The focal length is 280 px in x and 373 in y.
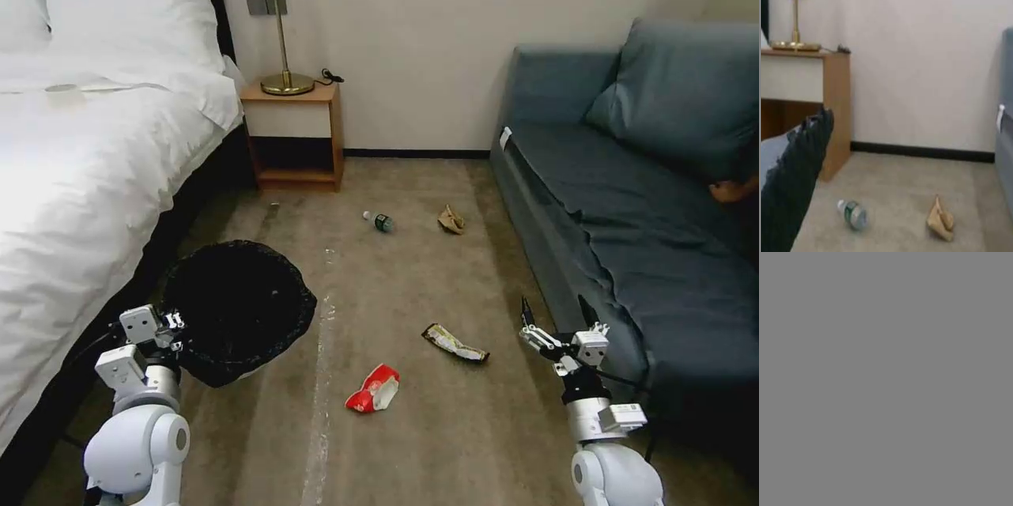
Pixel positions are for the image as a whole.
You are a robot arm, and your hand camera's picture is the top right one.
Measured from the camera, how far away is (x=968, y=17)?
1479mm

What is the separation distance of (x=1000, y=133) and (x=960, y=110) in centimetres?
39.8

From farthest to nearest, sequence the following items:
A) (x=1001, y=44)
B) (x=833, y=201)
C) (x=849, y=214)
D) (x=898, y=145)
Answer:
1. (x=898, y=145)
2. (x=1001, y=44)
3. (x=833, y=201)
4. (x=849, y=214)

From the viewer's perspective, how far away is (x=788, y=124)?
1662 mm

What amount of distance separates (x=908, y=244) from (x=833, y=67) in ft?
2.414

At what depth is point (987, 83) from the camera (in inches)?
59.19

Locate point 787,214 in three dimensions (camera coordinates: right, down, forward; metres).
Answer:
(-0.029, 0.020, 0.087)

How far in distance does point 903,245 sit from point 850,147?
0.770 metres

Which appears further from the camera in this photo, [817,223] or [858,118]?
[858,118]

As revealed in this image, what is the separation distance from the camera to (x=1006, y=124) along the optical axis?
1065 millimetres

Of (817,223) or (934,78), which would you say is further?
(934,78)

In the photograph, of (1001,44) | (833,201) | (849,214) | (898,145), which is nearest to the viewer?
(849,214)

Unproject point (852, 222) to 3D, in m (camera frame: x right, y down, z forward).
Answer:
(-0.113, 0.248, 0.977)

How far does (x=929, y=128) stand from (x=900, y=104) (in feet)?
0.655

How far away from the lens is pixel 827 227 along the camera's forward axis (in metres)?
1.014

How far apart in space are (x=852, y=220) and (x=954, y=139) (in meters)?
0.815

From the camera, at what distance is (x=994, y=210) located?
3.618 feet

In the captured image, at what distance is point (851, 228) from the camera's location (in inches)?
39.83

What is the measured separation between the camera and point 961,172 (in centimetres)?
144.6

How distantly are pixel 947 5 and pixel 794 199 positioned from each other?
1541mm

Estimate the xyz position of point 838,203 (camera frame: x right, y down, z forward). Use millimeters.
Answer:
(-177, 220, 1094)

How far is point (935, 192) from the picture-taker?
125.2 cm

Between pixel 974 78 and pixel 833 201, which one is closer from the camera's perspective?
pixel 833 201
